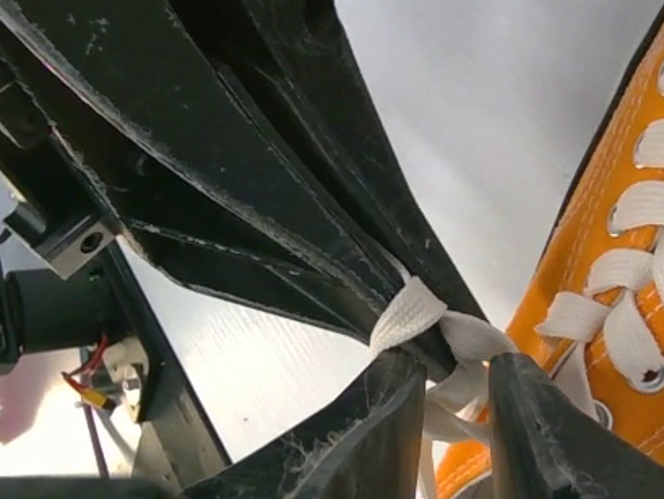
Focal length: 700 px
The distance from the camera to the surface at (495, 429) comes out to 13.5 cm.
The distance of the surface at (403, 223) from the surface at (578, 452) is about 6.8 cm.
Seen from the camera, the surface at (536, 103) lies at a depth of 22.5 cm.
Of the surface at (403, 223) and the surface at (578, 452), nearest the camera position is the surface at (578, 452).
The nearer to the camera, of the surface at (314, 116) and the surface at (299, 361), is the surface at (314, 116).
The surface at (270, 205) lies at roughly 13.1 cm from the camera.
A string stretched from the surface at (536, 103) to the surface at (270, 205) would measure 12.9 cm.
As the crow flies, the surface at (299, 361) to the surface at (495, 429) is 23.4 cm.
